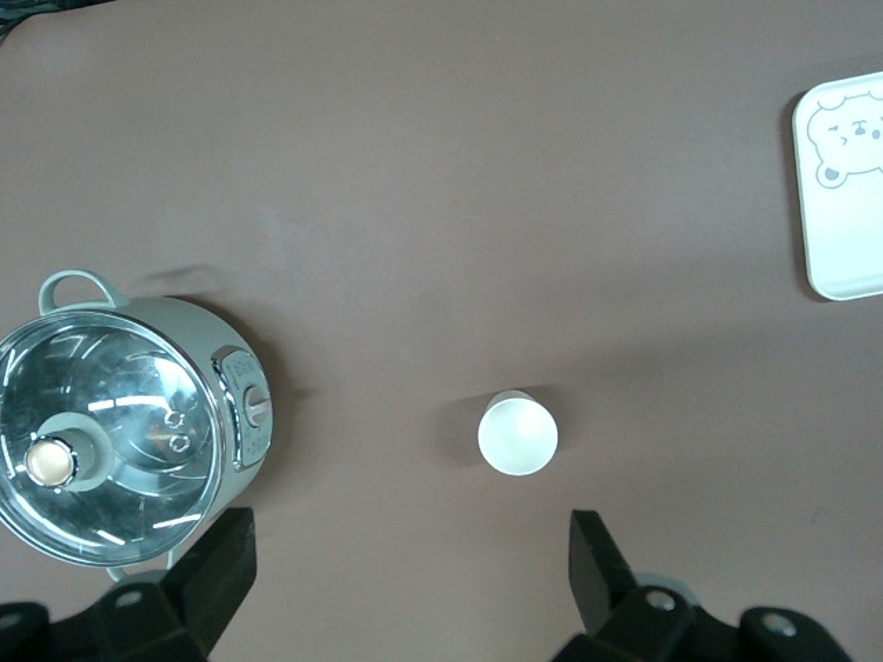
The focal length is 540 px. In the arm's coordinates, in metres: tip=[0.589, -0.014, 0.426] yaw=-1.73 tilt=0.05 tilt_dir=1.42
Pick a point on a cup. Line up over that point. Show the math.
Cup: pixel (516, 428)
Spot straight below the gripper: (455, 358)
Gap right in the image ≈ 0.060 m
Gap up in the image ≈ -0.058 m
Image right, in the arm's axes = (cos(yaw), sin(yaw)) = (cos(-1.73), sin(-1.73)) = (-0.159, -0.987)
Image up, in the arm's axes = (-sin(yaw), cos(yaw)) = (0.987, -0.159)
Move = gap right × image right + gap up × image up = 0.060 × (-0.159, -0.987) + (-0.058) × (0.987, -0.159) = (-0.067, -0.050) m
Target = tip + move = (0.589, -0.014) + (-0.067, -0.050) = (0.522, -0.064) m
Length of the move = √((-0.067)² + (-0.050)²) = 0.084 m
Lined up already (within 0.02 m)? 0.084 ≥ 0.02, so no
